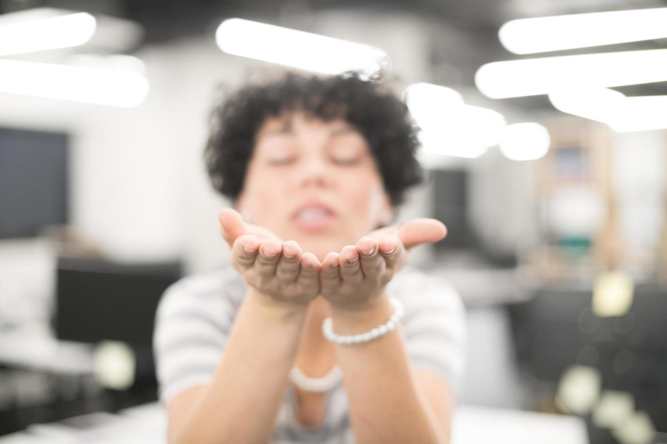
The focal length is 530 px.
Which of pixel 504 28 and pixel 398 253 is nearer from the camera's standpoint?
pixel 398 253

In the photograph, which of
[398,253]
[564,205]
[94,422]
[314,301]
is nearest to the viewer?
[398,253]

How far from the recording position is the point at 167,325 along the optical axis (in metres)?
0.96

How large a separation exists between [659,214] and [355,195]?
10076mm

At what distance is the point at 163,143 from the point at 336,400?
5.89 metres

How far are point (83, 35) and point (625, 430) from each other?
15.5 ft

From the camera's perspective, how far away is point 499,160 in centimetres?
1127

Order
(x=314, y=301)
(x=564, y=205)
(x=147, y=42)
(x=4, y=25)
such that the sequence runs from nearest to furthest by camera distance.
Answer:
(x=314, y=301) < (x=4, y=25) < (x=147, y=42) < (x=564, y=205)

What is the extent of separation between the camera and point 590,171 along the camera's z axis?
9.38 m

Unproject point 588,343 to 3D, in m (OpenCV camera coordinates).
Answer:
(1.35, 0.64, 2.80)

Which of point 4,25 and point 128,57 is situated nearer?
point 4,25

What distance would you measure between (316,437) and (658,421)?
2311 mm

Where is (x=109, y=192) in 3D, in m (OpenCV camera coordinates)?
(-2.97, -0.39, 7.00)

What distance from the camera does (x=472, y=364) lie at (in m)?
5.57

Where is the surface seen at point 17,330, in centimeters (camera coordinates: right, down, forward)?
(-199, 69, 332)

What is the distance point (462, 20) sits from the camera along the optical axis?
5.55 meters

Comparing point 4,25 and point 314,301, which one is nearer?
point 314,301

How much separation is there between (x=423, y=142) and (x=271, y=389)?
2.37ft

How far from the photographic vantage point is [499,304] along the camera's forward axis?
6133 millimetres

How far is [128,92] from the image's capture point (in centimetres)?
638

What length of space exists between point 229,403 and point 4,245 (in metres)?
6.82

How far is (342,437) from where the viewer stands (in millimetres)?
1013

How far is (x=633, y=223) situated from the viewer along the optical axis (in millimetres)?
9484
